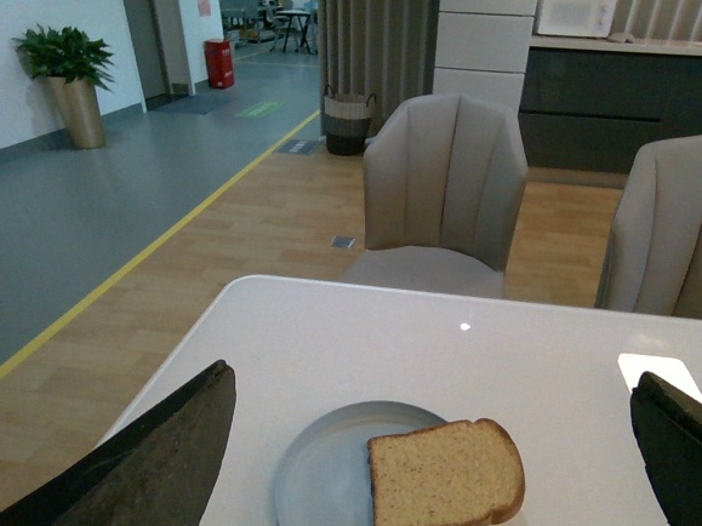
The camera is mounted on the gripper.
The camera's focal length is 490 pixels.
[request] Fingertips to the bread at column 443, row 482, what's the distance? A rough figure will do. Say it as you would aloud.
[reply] thirty-eight centimetres
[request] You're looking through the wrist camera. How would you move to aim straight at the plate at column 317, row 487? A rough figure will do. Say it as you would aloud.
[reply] eight centimetres to the left, then thirty-four centimetres down
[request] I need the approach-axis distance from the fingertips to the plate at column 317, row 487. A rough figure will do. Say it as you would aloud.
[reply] twenty-three centimetres
